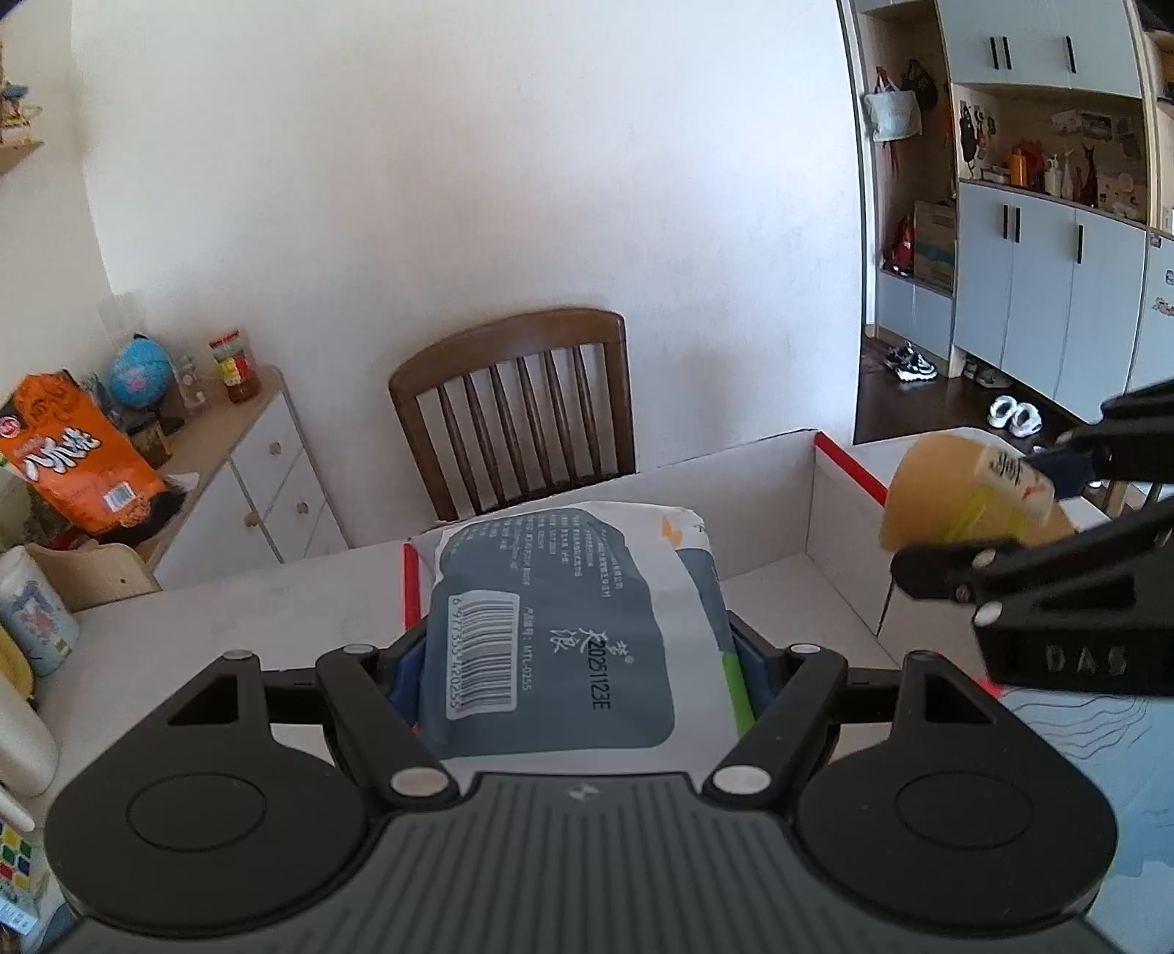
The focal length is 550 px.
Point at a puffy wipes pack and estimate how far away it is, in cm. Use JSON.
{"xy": [580, 643], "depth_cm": 11.8}
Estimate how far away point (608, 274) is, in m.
1.02
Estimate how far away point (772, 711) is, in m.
0.08
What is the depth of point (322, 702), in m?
0.09
